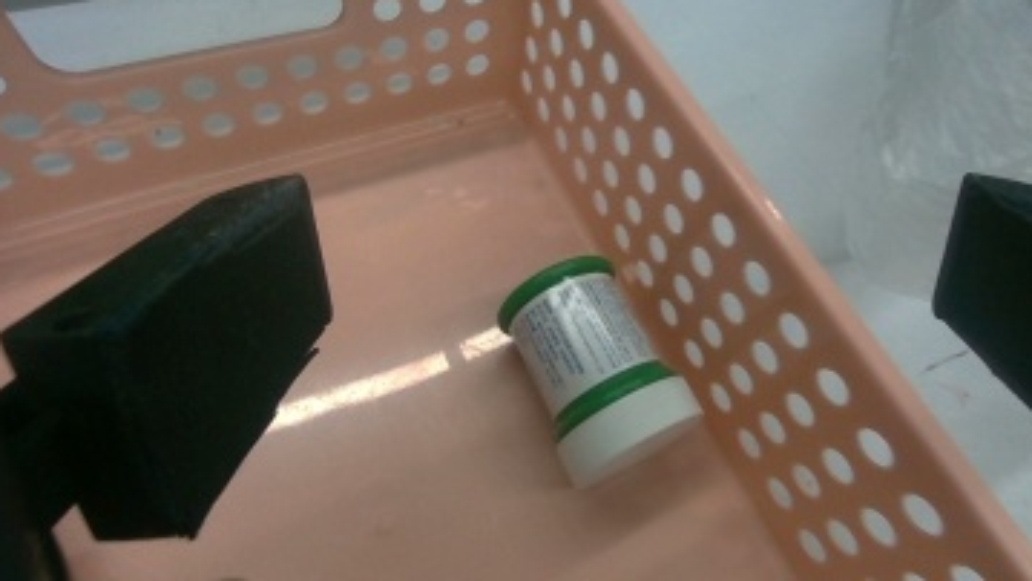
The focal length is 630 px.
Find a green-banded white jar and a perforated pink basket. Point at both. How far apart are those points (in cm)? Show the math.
Green-banded white jar: at (605, 369), depth ≈ 16.3 cm
Perforated pink basket: at (682, 220), depth ≈ 17.3 cm
Gap in the image plane ≈ 4.5 cm
Depth gap = 17.3 − 16.3 = 1.0 cm
Straight-line distance = √(gap in the image plane² + depth gap²) = √(4.5² + 1.0²) = 4.6 cm
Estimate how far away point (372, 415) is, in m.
0.184
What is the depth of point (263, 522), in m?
0.165
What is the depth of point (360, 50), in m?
0.205
